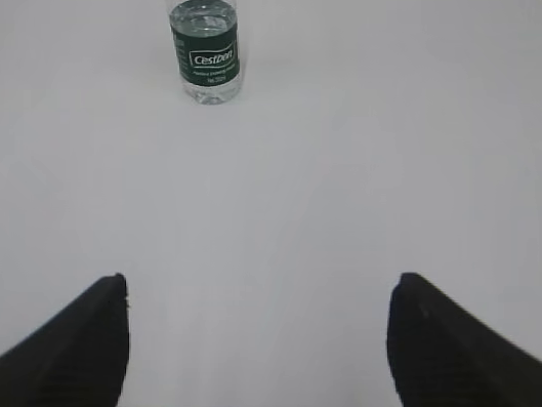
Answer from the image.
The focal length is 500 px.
From fingertips to the bottle, what's the distance? [cm] Round it. -> 34 cm
